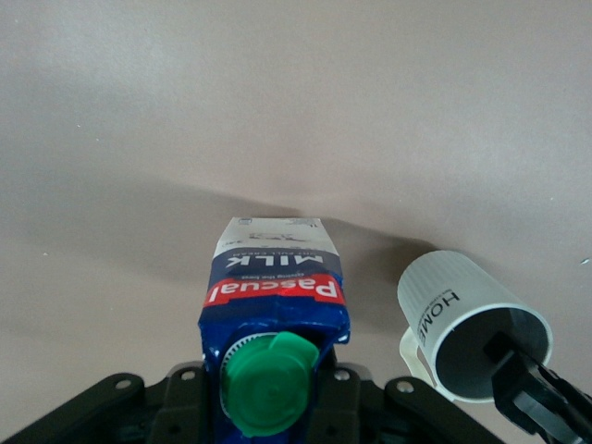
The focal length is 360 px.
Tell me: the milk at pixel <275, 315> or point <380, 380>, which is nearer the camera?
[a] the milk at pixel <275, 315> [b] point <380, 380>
[a] the milk at pixel <275, 315>
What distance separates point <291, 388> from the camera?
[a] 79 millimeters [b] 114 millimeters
[b] 114 millimeters
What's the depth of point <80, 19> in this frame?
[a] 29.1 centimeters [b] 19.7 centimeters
[a] 29.1 centimeters
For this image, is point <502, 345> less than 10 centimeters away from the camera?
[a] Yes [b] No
[b] No
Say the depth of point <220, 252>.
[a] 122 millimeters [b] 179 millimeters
[b] 179 millimeters
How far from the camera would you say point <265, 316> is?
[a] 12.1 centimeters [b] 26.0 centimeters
[a] 12.1 centimeters
